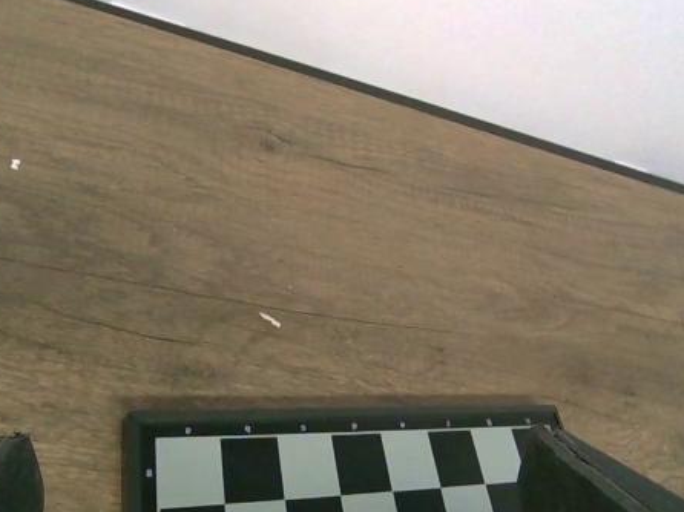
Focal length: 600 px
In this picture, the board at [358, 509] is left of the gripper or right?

Right.

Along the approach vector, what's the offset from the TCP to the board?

Around 15.4 cm.

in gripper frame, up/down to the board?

18.2 cm down.

